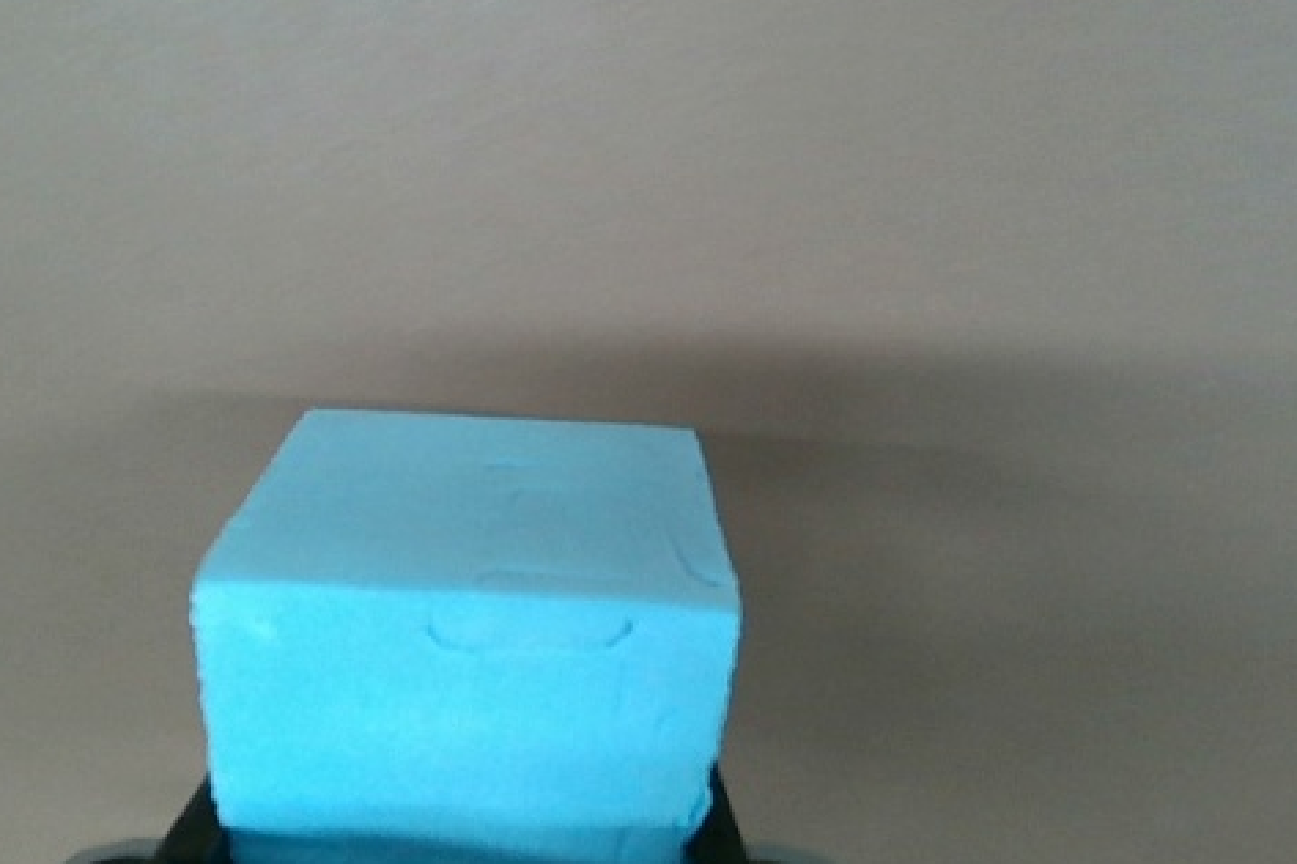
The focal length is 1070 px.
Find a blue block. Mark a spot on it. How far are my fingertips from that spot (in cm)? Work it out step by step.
Where the fingertips would meet: pixel (477, 788), depth ≈ 16.4 cm
Blue block: pixel (470, 618), depth ≈ 11.6 cm
Forward = object depth - fingertip depth = 11.6 - 16.4 = -4.8 cm
Right of the fingertips ≈ 0.2 cm
Down from the fingertips ≈ -3.6 cm
Total distance = sqrt(forward^2 + right^2 + down^2) = sqrt((-4.8)^2 + 0.2^2 + (-3.6)^2) = 6.0 cm
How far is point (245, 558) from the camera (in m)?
0.122
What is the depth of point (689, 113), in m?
0.205
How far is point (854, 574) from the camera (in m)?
0.221
